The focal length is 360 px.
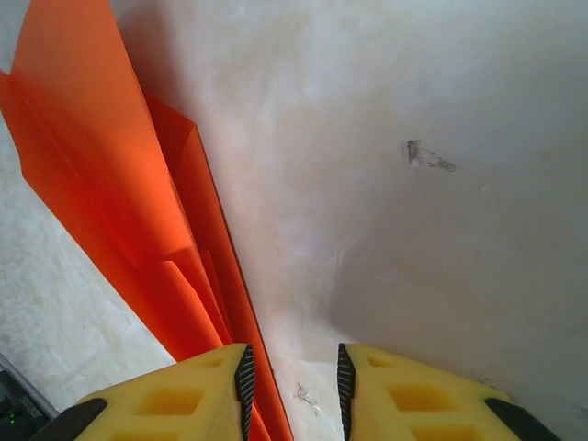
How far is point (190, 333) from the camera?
0.430ft

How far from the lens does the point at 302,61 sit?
91 mm

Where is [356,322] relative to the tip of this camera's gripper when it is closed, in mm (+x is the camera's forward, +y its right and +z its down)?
(3, 16, -9)

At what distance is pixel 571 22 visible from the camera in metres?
0.06

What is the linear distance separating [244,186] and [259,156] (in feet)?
0.04

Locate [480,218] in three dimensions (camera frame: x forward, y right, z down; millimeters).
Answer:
(73, 38, -1)

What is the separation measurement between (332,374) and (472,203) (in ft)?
0.21

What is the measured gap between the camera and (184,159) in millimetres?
124

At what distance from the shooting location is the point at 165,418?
0.06m

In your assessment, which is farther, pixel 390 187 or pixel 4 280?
pixel 4 280

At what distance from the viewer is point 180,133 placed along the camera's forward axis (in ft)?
0.41

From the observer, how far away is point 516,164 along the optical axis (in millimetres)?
68

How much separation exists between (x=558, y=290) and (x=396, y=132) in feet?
0.15

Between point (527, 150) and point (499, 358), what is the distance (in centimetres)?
4.3

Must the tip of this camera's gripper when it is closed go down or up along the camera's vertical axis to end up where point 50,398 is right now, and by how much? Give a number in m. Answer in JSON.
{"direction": "down", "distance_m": 0.111}

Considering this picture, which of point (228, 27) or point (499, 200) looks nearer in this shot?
point (499, 200)

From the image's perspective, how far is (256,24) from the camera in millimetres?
98

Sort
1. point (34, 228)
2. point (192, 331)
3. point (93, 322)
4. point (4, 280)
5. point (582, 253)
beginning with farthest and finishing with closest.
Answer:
point (4, 280), point (34, 228), point (93, 322), point (192, 331), point (582, 253)

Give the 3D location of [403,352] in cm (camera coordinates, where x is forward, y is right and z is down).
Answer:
(9.0, 2.7, 3.2)

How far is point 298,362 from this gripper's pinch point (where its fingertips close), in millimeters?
21

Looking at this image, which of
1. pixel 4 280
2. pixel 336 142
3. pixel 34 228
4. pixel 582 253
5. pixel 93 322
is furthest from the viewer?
pixel 4 280

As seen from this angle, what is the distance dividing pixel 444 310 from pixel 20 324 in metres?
0.37

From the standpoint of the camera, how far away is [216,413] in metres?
0.06

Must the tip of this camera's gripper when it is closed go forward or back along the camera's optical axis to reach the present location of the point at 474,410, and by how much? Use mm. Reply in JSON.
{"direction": "back", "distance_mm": 34}

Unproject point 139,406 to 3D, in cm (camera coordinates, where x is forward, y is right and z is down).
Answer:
(6.4, -2.8, 3.3)
